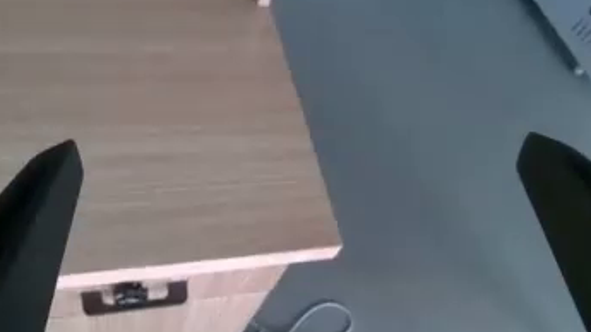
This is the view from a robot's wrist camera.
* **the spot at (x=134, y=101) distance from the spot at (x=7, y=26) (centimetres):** 15.3
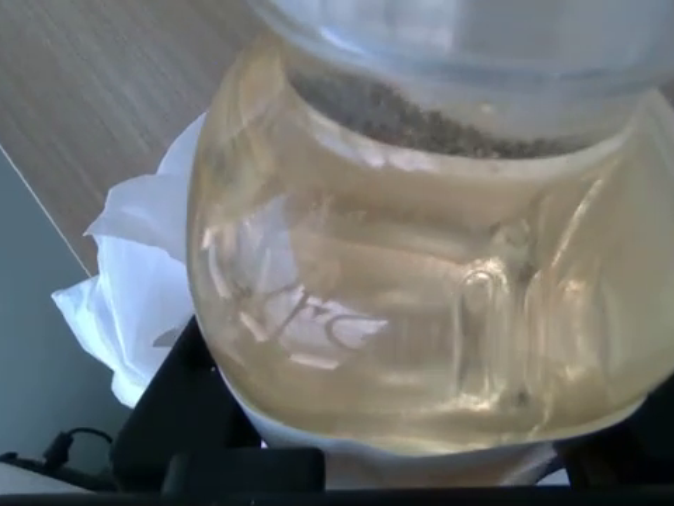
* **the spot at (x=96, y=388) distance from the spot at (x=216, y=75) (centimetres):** 68.4
